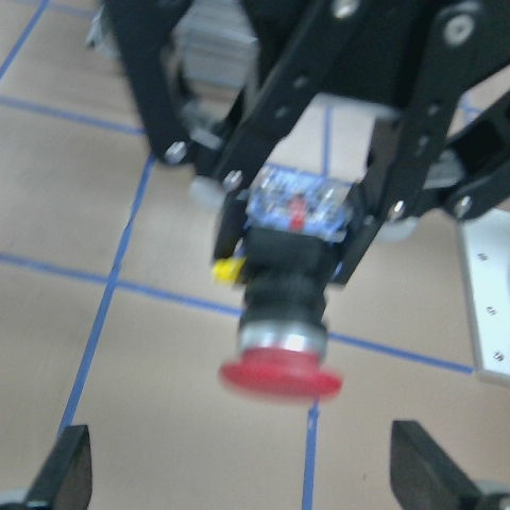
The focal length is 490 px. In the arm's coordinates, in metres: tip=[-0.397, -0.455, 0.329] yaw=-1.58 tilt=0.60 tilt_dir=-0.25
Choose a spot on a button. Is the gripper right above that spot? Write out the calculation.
Button: pixel (283, 340)
Spot straight below the gripper: (156, 482)
Gap right in the picture ≈ 0.022 m
Gap up in the picture ≈ 0.034 m
Picture right, in the arm's axes = (cos(yaw), sin(yaw)) = (cos(-1.58), sin(-1.58)) = (-0.009, -1.000)
Picture up, in the arm's axes = (-sin(yaw), cos(yaw)) = (1.000, -0.009)
Move = gap right · picture right + gap up · picture up = 0.022 · (-0.009, -1.000) + 0.034 · (1.000, -0.009) = (0.034, -0.022) m
Target = tip + move = (-0.397, -0.455) + (0.034, -0.022) = (-0.363, -0.477) m
Distance to move = √(0.034² + (-0.022)²) = 0.040 m
Lined up (within 0.02 m)? 0.040 ≥ 0.02, so no
